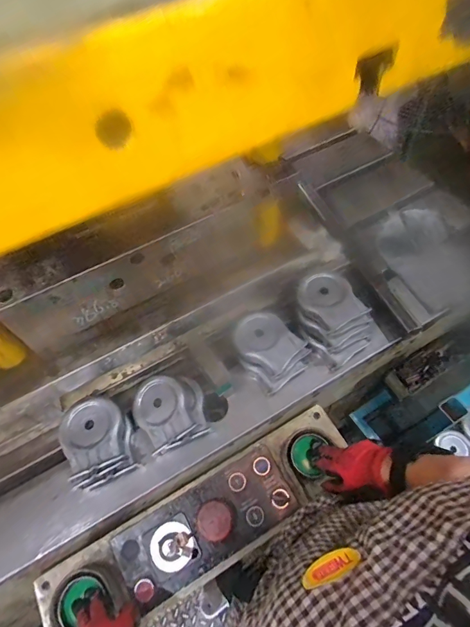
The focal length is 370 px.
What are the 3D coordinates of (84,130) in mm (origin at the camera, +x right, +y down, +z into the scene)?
(-89, -109, 219)

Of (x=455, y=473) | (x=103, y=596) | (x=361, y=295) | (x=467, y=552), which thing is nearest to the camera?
(x=467, y=552)

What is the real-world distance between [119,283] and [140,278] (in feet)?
0.11

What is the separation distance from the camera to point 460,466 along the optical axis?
446mm

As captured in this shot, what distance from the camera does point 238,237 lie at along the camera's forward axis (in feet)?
2.22

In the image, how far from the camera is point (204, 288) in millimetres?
646

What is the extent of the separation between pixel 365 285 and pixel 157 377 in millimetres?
450

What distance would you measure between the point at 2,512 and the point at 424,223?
947mm

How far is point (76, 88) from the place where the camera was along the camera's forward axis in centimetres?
20.6

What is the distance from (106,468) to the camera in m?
0.57

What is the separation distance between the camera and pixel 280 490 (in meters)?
0.63

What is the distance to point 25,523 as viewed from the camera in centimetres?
58.4

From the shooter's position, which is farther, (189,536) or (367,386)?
(367,386)

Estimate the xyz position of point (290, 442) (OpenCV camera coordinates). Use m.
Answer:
(0.098, 0.227, 0.653)

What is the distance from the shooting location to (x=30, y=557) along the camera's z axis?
0.56m

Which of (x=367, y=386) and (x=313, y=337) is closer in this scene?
(x=313, y=337)

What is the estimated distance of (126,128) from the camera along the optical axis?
0.755ft

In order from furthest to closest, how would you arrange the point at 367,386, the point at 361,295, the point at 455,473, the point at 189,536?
the point at 367,386
the point at 361,295
the point at 189,536
the point at 455,473

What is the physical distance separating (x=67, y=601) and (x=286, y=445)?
1.330 ft

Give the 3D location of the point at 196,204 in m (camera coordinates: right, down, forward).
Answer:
(-0.057, -0.163, 0.555)

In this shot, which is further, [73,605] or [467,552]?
[73,605]

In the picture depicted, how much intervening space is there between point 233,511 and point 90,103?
0.61m

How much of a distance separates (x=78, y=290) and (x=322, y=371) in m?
0.43
